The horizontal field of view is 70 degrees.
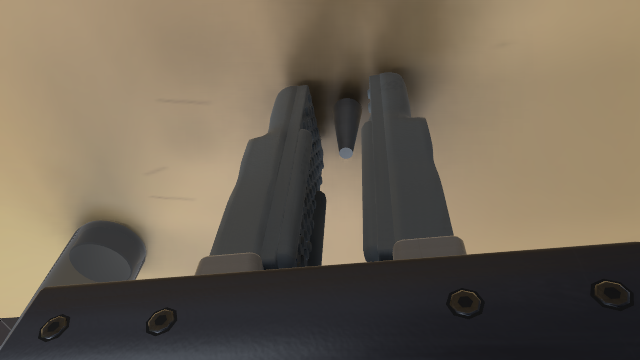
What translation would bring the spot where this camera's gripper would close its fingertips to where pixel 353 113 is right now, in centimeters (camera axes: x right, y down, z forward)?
(0.3, -0.1, -0.4)

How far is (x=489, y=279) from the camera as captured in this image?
6.2cm

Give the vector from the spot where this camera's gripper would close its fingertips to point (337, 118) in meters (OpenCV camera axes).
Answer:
(-0.003, 0.001, -0.005)

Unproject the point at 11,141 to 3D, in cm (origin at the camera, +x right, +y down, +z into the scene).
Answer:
(-11.7, -1.5, 17.3)

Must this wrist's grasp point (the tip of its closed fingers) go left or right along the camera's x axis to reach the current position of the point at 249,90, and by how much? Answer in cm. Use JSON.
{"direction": "left", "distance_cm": 3.2}

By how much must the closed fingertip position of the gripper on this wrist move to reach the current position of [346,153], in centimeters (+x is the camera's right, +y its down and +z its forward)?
(0.0, 1.3, -1.6)

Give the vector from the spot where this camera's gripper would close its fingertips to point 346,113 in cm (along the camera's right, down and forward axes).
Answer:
(0.0, 0.0, -0.5)

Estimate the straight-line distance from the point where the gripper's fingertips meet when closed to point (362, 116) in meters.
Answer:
0.008

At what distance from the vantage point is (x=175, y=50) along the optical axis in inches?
5.74

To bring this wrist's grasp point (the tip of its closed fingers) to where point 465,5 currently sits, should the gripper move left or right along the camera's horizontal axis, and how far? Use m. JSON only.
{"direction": "right", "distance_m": 0.034}

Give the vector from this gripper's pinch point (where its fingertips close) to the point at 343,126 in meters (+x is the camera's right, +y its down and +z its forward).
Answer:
(-0.001, 0.004, -0.010)

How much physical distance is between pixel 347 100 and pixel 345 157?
0.97 inches

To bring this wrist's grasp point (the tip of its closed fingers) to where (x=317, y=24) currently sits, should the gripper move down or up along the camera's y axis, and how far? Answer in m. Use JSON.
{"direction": "up", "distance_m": 0.026}

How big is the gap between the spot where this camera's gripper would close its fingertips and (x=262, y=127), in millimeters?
31

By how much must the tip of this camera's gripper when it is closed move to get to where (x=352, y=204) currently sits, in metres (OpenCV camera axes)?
(0.005, 0.031, 0.030)

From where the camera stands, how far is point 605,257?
61 mm

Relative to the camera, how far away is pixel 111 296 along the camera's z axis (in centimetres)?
7.3

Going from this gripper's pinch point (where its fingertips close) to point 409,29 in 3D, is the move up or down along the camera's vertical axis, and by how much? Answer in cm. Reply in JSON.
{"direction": "up", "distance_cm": 2.4}
